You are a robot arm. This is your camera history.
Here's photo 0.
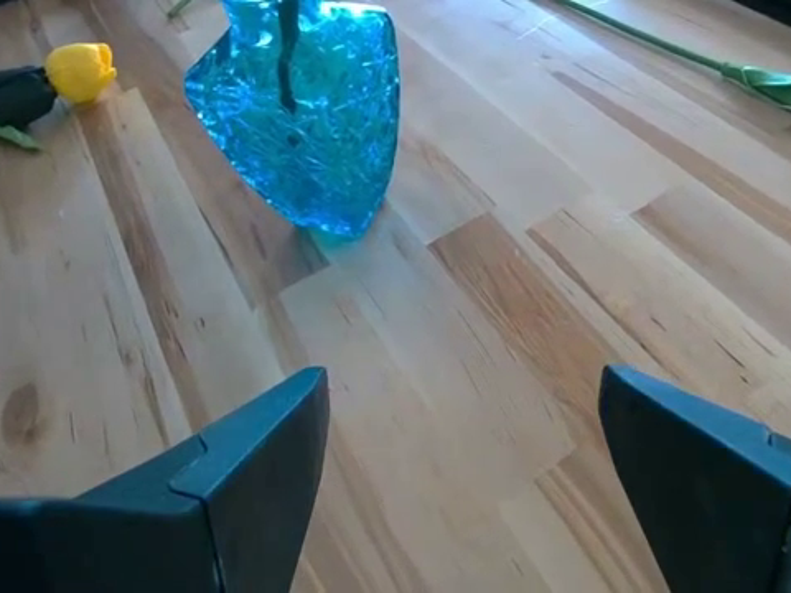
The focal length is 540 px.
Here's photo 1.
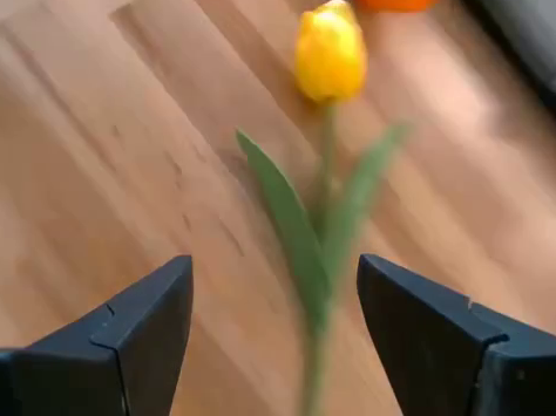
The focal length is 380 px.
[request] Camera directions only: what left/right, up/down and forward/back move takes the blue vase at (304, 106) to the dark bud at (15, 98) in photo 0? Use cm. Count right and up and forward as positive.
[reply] (-21.8, 5.6, 13.7)
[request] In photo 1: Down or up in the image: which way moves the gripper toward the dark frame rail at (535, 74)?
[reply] up
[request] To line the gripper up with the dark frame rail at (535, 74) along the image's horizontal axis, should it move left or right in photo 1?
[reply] right
